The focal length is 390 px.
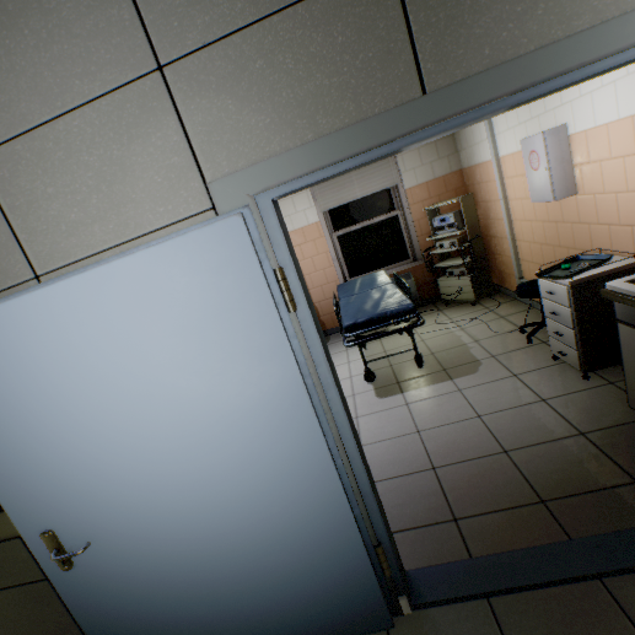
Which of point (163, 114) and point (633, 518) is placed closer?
point (163, 114)

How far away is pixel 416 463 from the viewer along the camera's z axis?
298 centimetres

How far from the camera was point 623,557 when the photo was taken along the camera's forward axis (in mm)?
1897

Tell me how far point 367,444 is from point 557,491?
1.42m

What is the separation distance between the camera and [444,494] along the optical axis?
261 cm

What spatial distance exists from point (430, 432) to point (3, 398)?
9.56ft

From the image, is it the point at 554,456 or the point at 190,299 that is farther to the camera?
the point at 554,456

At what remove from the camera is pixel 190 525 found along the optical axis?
166 centimetres

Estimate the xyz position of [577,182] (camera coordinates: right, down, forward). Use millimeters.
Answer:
(2193, -1137, 3575)

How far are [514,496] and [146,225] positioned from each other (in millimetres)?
2529

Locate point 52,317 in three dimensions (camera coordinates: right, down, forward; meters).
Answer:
(-1.01, 0.00, 1.42)

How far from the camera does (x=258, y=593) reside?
177 centimetres

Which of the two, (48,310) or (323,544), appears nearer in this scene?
(48,310)

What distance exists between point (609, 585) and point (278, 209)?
7.26 feet

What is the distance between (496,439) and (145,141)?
9.63 feet

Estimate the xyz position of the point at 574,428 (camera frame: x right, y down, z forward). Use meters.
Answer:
(1.78, 0.78, 2.86)

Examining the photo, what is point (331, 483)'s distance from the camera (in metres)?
1.65

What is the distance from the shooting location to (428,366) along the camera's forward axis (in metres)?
4.47

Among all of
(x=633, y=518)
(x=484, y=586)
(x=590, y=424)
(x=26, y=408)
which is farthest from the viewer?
(x=590, y=424)

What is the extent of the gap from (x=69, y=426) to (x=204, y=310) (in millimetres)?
763

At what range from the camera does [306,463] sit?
1.62 meters

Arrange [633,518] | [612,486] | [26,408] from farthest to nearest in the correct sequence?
[612,486]
[633,518]
[26,408]

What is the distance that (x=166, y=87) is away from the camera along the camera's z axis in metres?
1.38
